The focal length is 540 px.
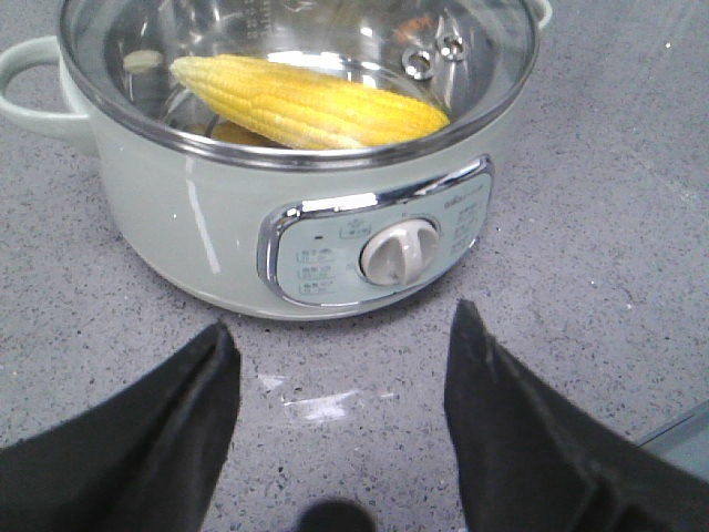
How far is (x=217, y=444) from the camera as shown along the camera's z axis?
0.332ft

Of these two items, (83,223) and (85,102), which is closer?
(85,102)

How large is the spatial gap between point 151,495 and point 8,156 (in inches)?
15.74

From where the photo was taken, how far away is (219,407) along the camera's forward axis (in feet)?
0.333

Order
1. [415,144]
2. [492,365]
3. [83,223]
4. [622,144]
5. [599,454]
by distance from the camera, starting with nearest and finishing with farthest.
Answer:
[599,454]
[492,365]
[415,144]
[83,223]
[622,144]

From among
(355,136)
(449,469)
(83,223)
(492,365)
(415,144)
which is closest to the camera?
(492,365)

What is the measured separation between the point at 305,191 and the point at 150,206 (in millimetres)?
83

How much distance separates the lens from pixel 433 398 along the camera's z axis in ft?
0.956

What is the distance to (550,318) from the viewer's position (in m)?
0.328

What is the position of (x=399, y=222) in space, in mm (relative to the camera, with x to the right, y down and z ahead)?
(19, -8, 235)

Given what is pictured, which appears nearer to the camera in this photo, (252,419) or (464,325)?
(464,325)

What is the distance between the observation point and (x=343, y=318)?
32.1 centimetres

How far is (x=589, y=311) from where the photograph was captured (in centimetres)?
33.3

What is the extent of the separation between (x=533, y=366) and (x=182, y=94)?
27.3cm

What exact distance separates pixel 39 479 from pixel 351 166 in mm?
165

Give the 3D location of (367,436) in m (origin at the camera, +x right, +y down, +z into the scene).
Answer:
(0.006, 0.099, 0.277)

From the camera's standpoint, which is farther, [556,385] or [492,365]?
[556,385]

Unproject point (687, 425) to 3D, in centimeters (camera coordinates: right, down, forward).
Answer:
(17.6, 9.7, 29.0)

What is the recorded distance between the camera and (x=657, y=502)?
6.3 cm

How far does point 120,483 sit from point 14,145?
1.354 ft

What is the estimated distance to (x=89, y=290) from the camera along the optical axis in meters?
0.324

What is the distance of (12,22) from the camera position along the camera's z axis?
504mm

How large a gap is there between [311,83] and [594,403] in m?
0.234
